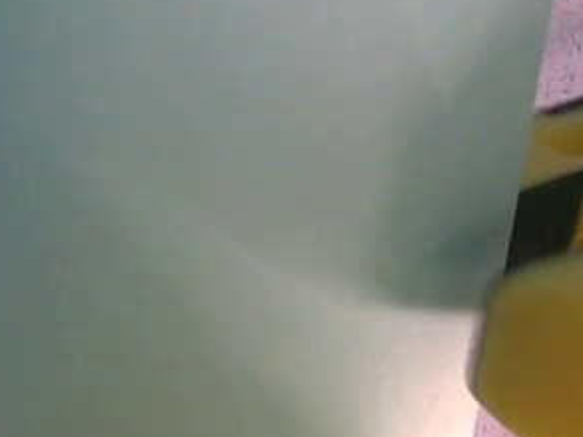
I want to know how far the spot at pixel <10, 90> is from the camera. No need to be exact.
0.07 m.
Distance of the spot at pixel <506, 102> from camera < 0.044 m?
Nope.
